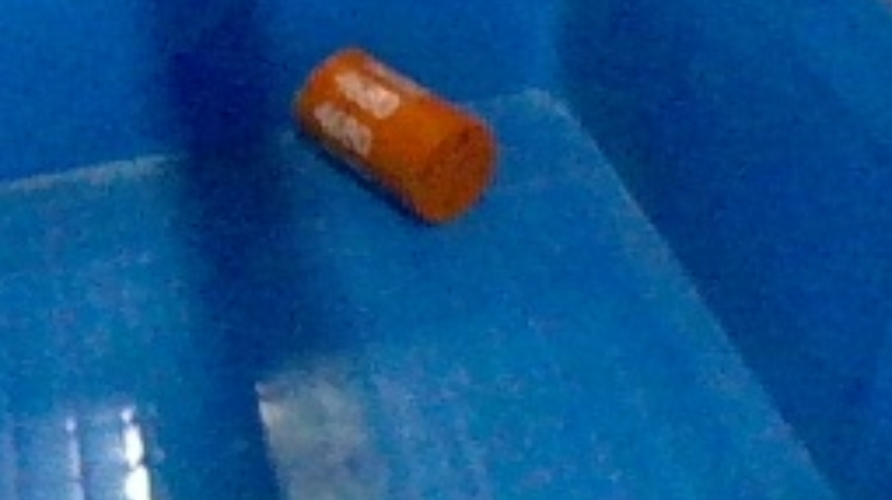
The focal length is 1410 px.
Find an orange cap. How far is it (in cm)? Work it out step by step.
Position in the image: (411, 141)
Endpoints: (311, 75), (486, 192)
Apparent span = √((486 − 311)² + (192 − 75)²) = 211 px
Physical span ≈ 8.7 cm
Distance from the camera = focal length × physical span ÷ apparent span = 1410 × 8.7 ÷ 211 = 58.1 cm
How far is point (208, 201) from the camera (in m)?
0.580
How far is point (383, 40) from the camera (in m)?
0.596
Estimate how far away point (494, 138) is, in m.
0.610
